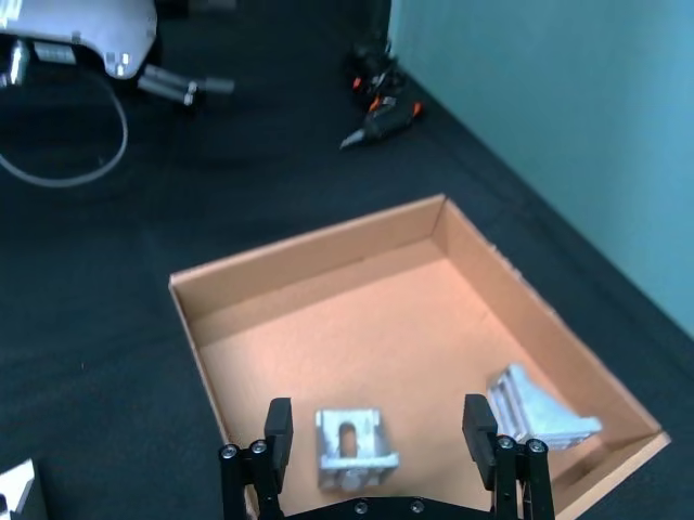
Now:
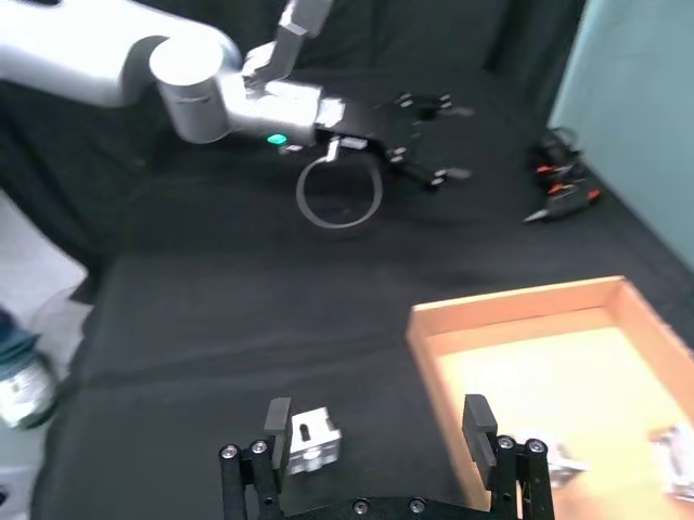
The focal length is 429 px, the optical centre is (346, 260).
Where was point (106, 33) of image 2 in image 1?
out of view
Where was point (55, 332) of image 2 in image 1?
out of view
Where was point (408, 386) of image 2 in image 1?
[176, 392]
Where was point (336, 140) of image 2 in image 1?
[22, 48]
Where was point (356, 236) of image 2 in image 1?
[113, 194]
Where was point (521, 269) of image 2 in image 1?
[336, 205]
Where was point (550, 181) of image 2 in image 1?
[369, 98]
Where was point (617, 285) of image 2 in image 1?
[442, 208]
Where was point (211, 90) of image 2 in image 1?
out of view
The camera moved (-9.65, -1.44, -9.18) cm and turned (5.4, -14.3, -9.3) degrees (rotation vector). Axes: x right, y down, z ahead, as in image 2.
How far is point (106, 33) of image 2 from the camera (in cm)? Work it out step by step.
Same point in image 1: out of view, so can't triangulate
Estimated depth ≈ 37.1 cm
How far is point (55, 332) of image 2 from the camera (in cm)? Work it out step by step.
Same point in image 1: out of view, so can't triangulate
Estimated depth ≈ 120.8 cm
